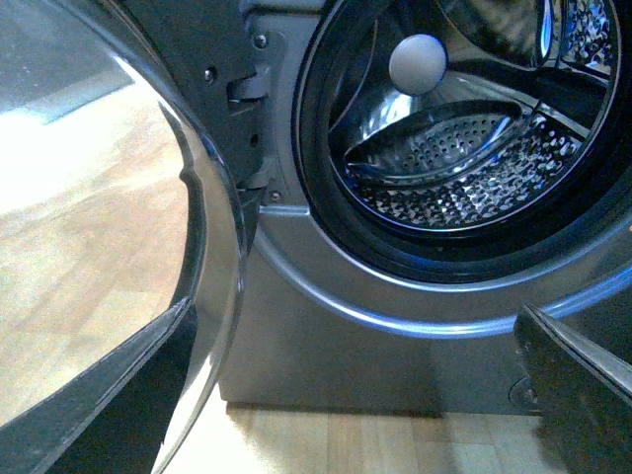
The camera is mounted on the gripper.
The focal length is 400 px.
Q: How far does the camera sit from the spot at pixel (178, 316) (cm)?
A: approximately 8.8 centimeters
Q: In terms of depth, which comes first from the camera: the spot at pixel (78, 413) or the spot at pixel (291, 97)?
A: the spot at pixel (78, 413)
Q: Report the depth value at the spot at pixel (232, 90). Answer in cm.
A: approximately 31.9 centimeters
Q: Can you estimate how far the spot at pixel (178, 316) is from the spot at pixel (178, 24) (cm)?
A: approximately 21.2 centimeters
